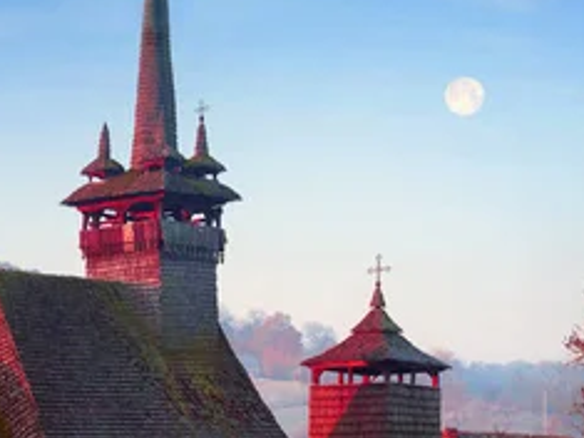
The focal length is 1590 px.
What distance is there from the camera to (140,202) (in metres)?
55.9

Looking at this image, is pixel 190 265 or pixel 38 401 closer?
pixel 38 401

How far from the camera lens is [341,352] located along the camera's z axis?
58226mm

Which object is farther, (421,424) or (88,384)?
(421,424)

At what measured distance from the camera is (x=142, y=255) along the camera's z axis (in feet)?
178

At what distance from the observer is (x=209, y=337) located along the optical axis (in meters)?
53.5

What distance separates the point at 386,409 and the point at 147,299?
9747 mm

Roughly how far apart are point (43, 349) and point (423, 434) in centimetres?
1639

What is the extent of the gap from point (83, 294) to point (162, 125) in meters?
9.13

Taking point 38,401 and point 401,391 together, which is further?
point 401,391

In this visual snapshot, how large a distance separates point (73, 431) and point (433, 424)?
56.6ft

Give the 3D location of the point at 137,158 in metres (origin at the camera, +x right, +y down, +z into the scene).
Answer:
(-5.58, -2.20, 57.61)

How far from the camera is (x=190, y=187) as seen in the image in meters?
55.6

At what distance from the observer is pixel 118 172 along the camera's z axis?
58.4 metres

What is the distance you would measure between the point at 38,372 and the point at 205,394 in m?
6.25

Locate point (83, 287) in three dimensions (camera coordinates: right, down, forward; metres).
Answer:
(-6.78, 2.22, 51.46)

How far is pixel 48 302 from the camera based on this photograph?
162 feet

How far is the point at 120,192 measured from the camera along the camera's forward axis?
183ft

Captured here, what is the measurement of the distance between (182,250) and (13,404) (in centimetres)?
1070

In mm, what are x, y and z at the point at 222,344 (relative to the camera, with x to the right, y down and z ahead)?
(-2343, 4226, 53536)

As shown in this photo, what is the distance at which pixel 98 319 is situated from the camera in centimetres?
5016
